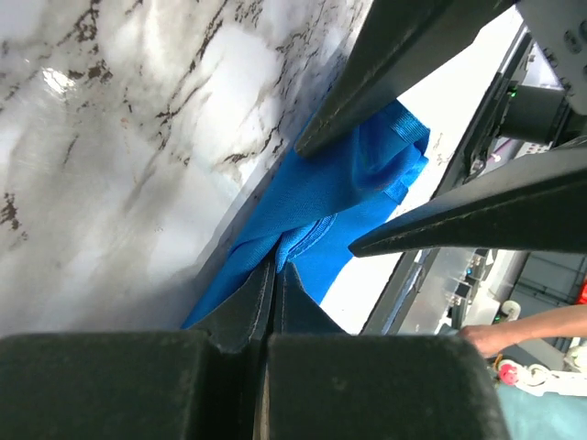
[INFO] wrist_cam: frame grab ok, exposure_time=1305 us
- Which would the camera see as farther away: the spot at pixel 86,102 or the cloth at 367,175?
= cloth at 367,175
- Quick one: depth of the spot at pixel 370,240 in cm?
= 11.4
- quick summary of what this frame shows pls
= Black gripper fingers are at a folded blue cloth on a white and grey marbled tabletop, with a person's arm and some equipment in the background at right.
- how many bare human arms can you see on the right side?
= There is one bare arm visible on the right.
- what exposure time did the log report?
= The log reported an exposure time of 1305 us.
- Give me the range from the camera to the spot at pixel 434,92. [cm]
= 25.0
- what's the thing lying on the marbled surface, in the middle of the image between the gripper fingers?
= It's a piece of folded blue fabric.
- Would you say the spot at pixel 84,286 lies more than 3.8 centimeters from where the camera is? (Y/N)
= Y.
